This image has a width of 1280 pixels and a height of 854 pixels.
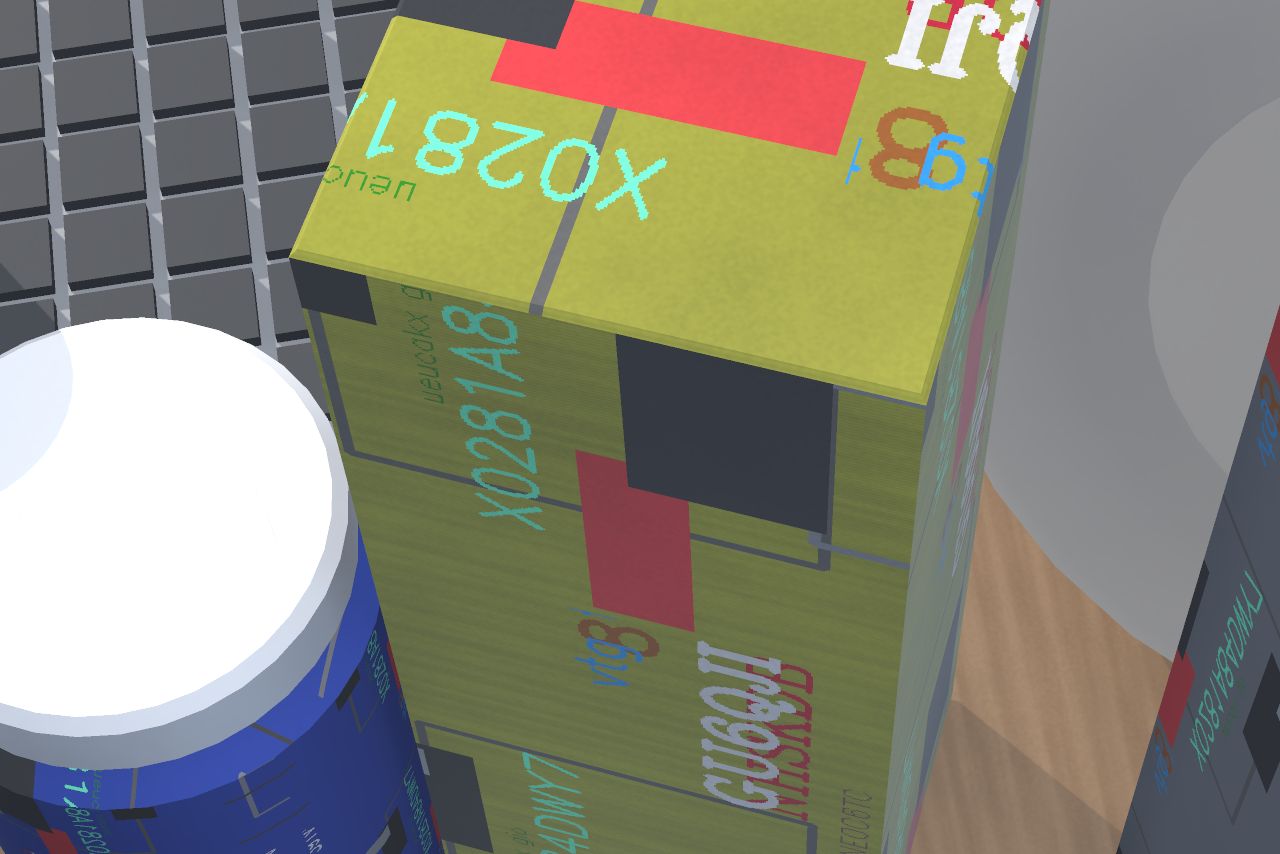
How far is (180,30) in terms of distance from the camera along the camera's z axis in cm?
55.6

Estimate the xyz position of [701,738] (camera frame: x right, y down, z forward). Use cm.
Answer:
(0.8, 4.3, 37.7)

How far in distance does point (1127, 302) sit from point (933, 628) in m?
0.156

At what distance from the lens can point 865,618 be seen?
33.1 cm

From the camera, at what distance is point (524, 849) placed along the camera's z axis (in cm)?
43.4

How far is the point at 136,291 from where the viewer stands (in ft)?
1.720

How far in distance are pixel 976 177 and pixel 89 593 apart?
142 mm

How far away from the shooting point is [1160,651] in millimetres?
473

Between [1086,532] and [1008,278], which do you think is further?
[1086,532]

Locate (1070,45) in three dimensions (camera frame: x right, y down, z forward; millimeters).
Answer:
(85, -76, 545)

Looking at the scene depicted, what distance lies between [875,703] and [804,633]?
1.8 cm

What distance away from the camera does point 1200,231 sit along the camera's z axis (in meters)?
0.538

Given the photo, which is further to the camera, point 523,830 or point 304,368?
point 304,368

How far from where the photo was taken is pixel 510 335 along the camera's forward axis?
0.299 m

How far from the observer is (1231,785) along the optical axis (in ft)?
1.279

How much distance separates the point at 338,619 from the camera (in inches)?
15.07

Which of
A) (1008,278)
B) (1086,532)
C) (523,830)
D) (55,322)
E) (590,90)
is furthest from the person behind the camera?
(55,322)

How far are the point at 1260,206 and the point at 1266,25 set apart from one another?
41 millimetres

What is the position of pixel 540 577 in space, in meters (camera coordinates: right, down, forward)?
(-0.013, 0.019, 0.348)

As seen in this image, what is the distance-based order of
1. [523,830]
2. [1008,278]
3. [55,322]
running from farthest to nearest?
[55,322] > [523,830] > [1008,278]

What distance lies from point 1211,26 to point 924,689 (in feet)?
0.673

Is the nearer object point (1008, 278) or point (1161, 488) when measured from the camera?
point (1008, 278)

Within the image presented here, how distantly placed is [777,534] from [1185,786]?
12.3 cm
